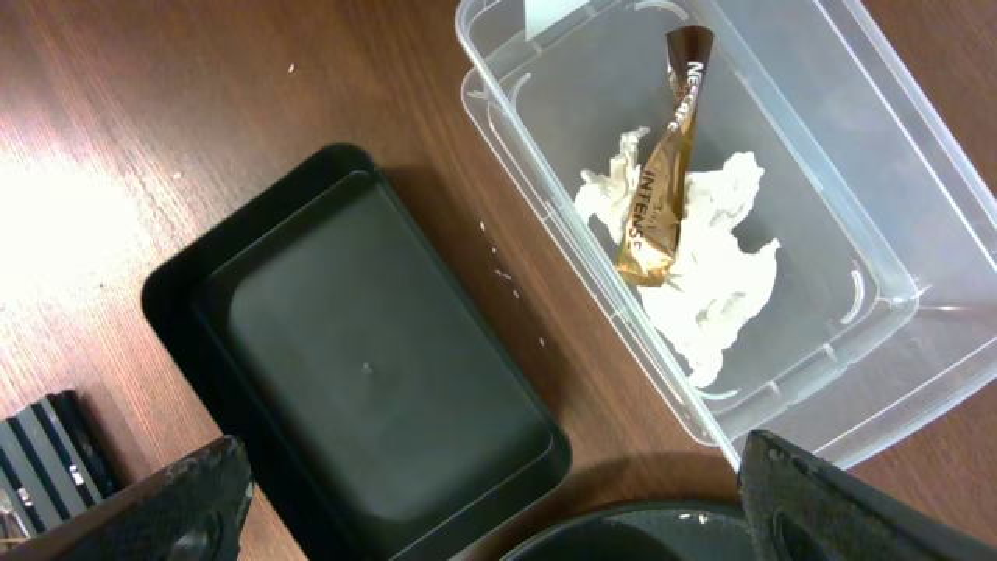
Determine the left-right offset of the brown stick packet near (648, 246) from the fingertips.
9.8 centimetres right.
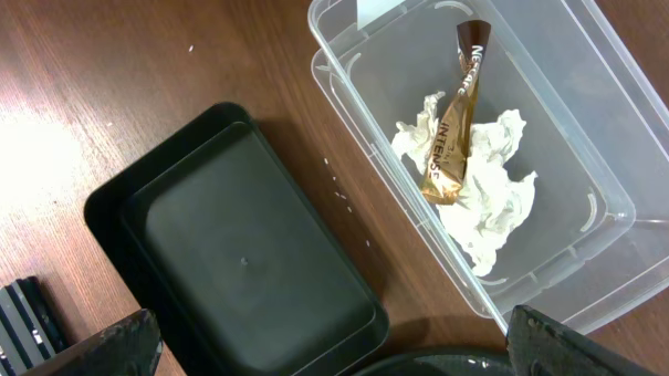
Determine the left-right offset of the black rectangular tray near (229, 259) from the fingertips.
11.1 centimetres left.
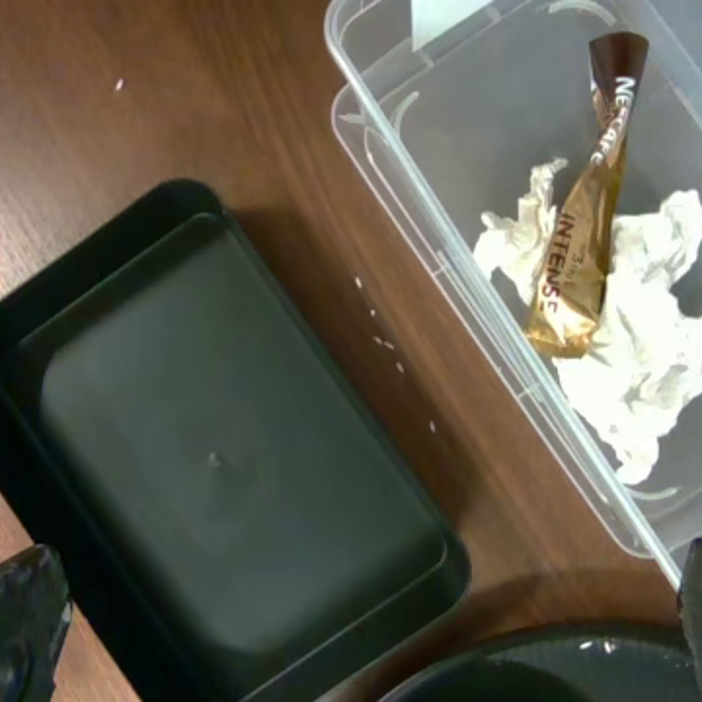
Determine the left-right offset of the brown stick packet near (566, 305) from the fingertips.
9.8 centimetres right.
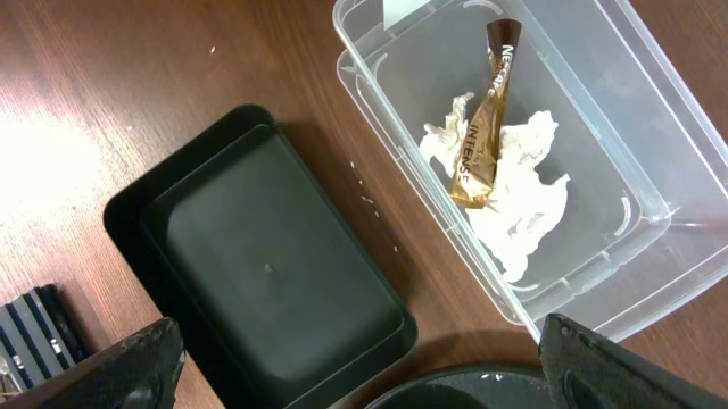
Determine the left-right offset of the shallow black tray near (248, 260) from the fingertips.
11.7 centimetres left.
